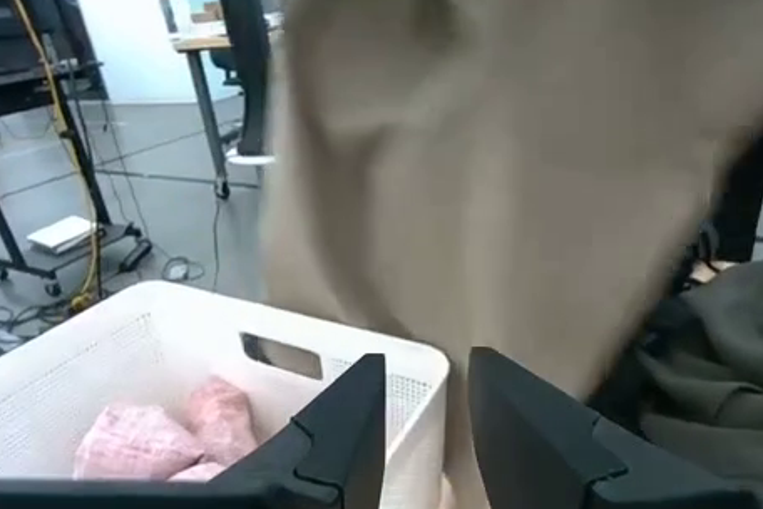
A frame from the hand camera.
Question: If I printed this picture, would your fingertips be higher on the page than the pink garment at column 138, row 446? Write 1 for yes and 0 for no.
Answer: 1

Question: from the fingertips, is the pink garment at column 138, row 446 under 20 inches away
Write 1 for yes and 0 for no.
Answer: 1

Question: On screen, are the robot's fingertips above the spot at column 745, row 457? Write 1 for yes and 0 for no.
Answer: 1

